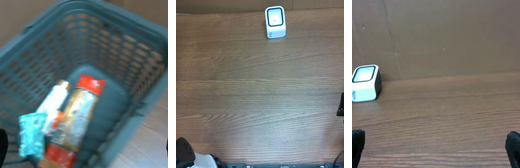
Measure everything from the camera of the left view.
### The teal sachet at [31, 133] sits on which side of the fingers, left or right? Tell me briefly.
Easy: left.

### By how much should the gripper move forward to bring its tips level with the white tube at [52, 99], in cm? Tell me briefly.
Close to 34.4 centimeters.

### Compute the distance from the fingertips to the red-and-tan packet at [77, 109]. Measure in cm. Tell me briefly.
38.7 centimeters.

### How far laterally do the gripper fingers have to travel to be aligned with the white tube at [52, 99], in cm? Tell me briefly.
10.3 centimeters left or so.

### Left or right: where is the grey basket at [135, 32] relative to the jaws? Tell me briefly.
Should be right.

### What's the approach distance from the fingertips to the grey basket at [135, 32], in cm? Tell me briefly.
Roughly 26.0 centimeters.

